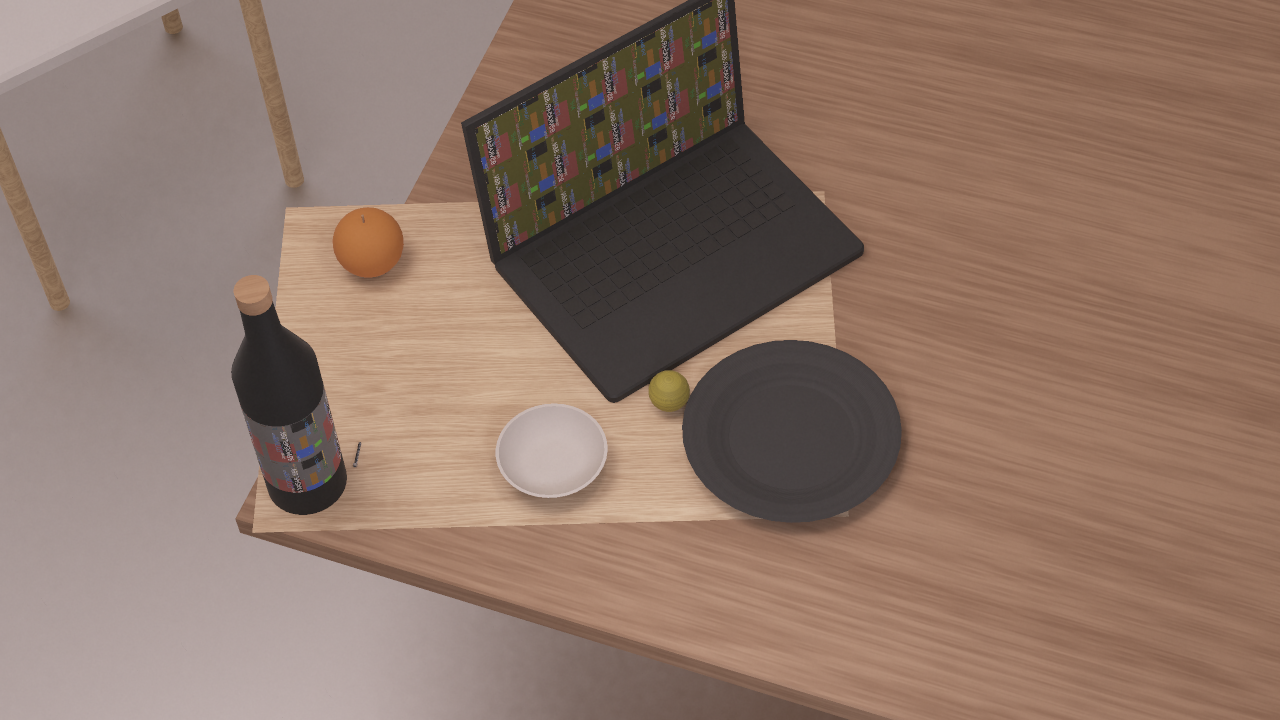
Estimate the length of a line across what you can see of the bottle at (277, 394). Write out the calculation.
Actual size ≈ 7.4 cm
Edge pixels: (241, 406), (322, 381)
Size in pixels = √((322 - 241)² + (406 - 381)²) = 85 px
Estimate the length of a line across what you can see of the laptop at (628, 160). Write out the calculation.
Actual size ≈ 30.4 cm
Edge pixels: (575, 61), (724, 337)
Size in pixels = √((724 - 575)² + (337 - 61)²) = 314 px
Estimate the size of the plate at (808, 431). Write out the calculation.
Actual size ≈ 20.7 cm
Edge pixels: (682, 431), (901, 431)
Size in pixels = 901 - 682 = 219 px
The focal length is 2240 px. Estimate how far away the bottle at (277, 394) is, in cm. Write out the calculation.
Distance = focal length × actual size / size in pixels = 2240 × 7.4 / 85 = 195.0 cm
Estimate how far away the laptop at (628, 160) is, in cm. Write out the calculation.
Distance = focal length × actual size / size in pixels = 2240 × 30.4 / 314 = 216.9 cm
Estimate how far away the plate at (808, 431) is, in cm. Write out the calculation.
Distance = focal length × actual size / size in pixels = 2240 × 20.7 / 219 = 211.7 cm
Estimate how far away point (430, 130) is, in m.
3.32
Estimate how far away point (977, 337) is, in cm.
219.7
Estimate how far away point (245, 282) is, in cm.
188.5
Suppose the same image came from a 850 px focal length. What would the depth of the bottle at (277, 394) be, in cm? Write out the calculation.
Distance = focal length × actual size / size in pixels = 850 × 7.4 / 85 = 74.0 cm
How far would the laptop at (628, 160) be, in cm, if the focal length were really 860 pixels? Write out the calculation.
Distance = focal length × actual size / size in pixels = 860 × 30.4 / 314 = 83.3 cm
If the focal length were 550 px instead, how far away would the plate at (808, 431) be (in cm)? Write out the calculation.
Distance = focal length × actual size / size in pixels = 550 × 20.7 / 219 = 52.0 cm
